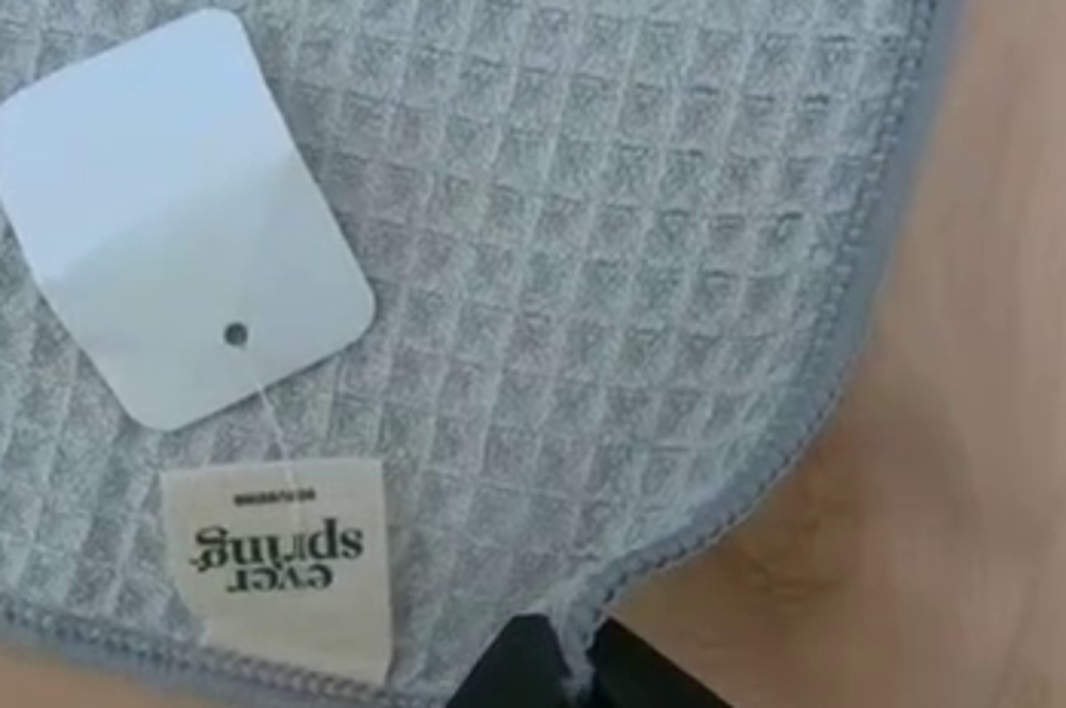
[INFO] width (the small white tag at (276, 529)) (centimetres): 2.7
